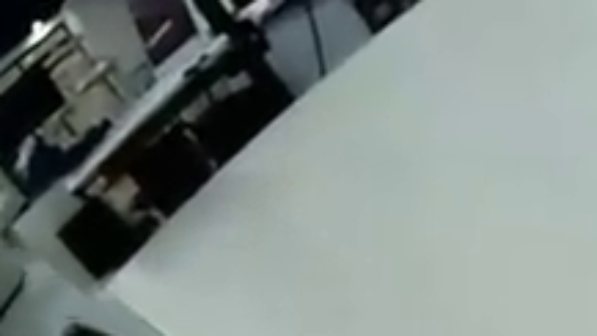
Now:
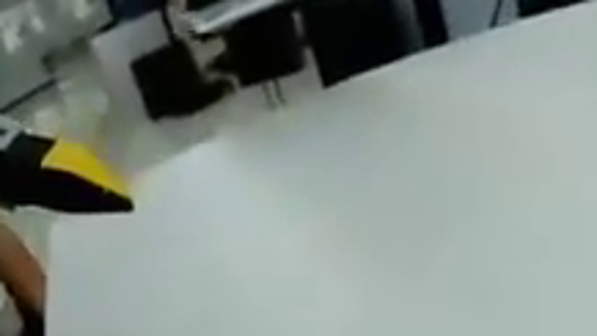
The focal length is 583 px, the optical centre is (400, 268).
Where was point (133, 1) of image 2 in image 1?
[37, 176]
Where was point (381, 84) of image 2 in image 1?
[238, 173]
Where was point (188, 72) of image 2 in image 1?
[113, 223]
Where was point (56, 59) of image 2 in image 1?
out of view
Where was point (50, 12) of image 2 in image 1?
out of view
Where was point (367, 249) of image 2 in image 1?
[237, 320]
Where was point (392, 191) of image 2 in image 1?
[252, 263]
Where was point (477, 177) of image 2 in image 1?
[316, 220]
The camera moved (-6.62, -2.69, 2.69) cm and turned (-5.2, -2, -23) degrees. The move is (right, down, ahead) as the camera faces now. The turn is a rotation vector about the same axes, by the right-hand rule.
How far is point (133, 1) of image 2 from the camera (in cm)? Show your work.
Match in image 1: (37, 176)
Lens distortion: too large to triangulate
Depth by eye ≈ 318.7 cm
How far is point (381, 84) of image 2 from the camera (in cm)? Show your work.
Match in image 1: (238, 173)
Lens distortion: too large to triangulate
Depth by eye ≈ 55.0 cm
